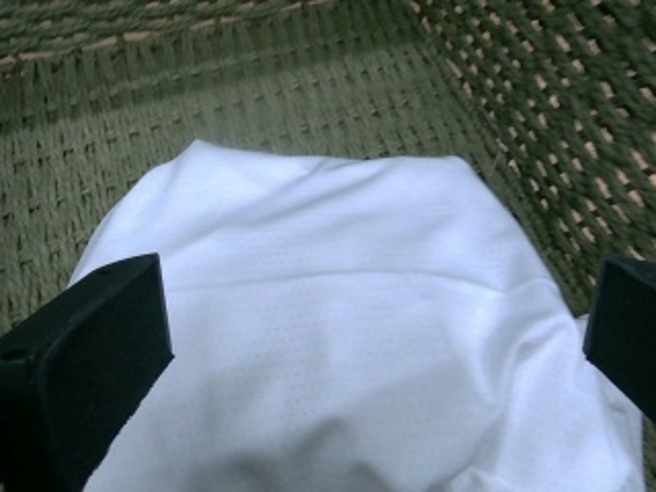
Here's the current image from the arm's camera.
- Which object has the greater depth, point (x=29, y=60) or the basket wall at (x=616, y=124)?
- Point (x=29, y=60) is the more distant one.
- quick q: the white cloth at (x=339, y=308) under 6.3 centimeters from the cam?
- No.
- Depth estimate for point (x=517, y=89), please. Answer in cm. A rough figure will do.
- Estimated at 20 centimeters.
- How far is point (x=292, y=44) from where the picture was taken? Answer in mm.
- 252 millimeters.
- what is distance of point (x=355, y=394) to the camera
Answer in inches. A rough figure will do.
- Somewhere near 5 inches.
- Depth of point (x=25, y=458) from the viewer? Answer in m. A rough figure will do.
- 0.06 meters.
